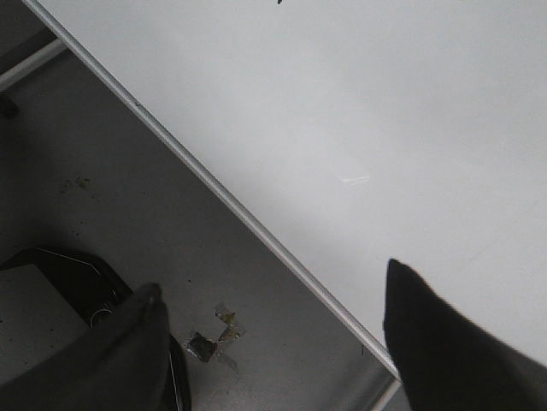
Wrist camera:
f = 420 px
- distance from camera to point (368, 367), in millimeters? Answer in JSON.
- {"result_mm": 1101}
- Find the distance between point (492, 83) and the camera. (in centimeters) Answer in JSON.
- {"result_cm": 28.4}
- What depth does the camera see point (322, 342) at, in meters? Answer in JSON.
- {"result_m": 1.101}
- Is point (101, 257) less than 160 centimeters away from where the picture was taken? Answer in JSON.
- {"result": true}
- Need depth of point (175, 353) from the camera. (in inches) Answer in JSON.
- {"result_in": 39.4}
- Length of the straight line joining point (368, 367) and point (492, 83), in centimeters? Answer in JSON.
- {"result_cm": 97.5}
